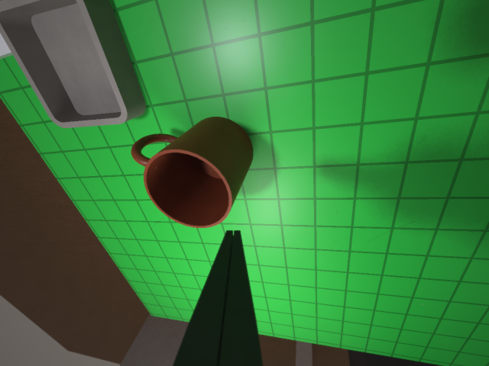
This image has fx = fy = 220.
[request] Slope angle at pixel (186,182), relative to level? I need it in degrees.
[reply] 90
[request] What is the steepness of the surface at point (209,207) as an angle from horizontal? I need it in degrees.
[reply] 90
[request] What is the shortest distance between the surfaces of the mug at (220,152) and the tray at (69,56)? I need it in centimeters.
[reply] 3.3
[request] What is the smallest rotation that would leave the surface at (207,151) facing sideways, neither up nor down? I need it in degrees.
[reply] 0
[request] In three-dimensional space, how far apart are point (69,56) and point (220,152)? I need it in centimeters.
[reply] 24.2
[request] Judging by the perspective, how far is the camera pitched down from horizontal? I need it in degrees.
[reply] 55
